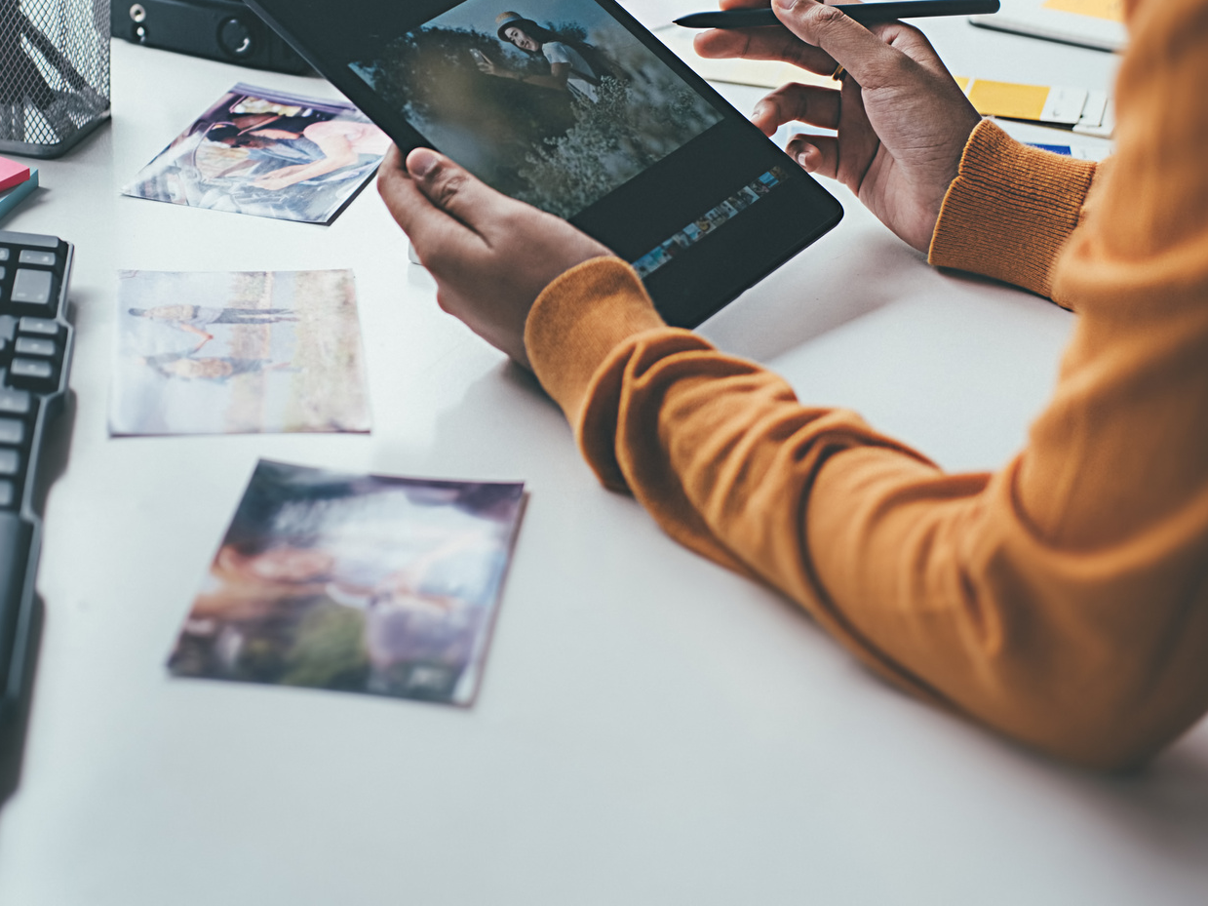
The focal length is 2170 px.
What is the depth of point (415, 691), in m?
0.685
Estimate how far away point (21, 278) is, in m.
0.819
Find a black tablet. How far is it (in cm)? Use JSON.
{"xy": [537, 87], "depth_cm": 86.5}
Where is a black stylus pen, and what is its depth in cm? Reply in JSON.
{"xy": [857, 13], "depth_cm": 95.8}
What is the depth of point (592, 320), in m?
0.782
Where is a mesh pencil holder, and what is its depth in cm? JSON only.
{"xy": [19, 36], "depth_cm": 95.1}
